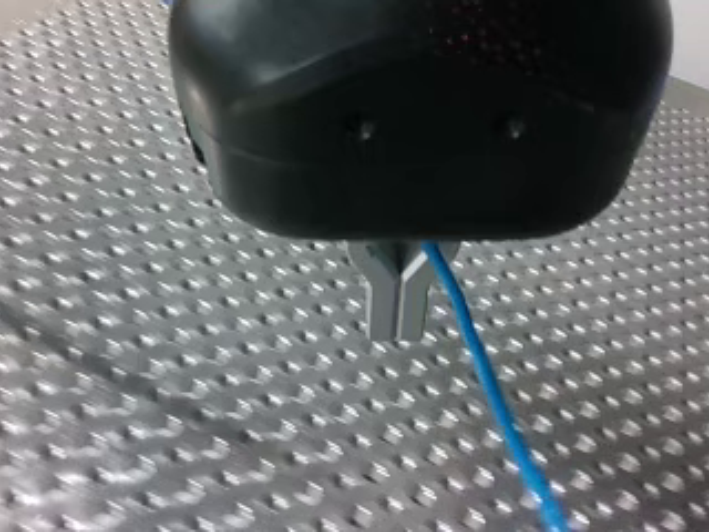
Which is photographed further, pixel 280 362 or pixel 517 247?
pixel 517 247

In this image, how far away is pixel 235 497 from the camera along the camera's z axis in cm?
24.8

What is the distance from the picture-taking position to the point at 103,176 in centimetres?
36.3

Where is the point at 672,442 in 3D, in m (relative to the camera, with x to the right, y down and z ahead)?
(0.147, 0.082, 0.314)

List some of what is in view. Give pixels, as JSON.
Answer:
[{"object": "blue cable", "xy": [488, 377]}]

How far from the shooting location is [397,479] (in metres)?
0.268

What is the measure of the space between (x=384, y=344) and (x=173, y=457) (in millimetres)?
110

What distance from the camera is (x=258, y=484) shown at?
0.832ft

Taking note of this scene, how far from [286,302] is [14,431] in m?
0.128

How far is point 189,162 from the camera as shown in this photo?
15.19 inches

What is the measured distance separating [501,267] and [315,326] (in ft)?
0.397

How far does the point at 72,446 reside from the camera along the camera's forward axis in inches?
9.81

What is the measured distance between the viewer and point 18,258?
1.014 ft

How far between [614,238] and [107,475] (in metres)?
0.322

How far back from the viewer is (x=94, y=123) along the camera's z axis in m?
0.395

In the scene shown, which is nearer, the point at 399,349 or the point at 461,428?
the point at 461,428

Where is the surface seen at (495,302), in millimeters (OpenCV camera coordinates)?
(74, 19, 355)

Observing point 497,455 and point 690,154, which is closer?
point 497,455
